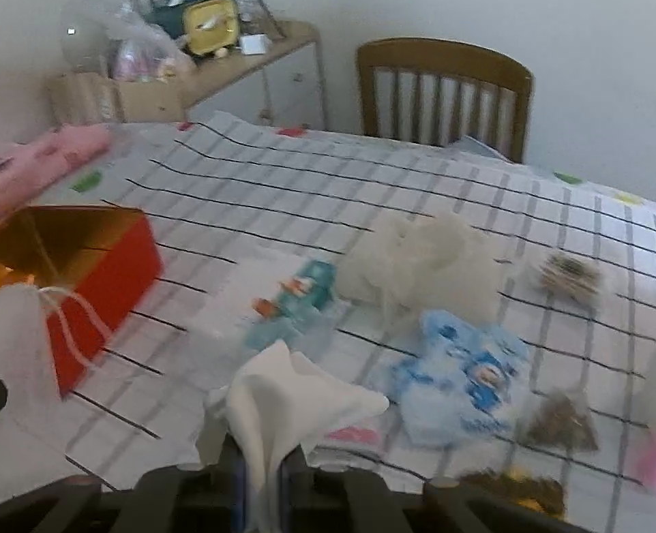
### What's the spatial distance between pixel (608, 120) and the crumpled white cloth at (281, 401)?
Around 1.265 m.

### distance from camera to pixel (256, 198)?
Around 0.570 m.

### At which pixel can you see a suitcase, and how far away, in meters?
I can't answer that: there isn't a suitcase in the photo.

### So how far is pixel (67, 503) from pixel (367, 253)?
Around 0.352 m.

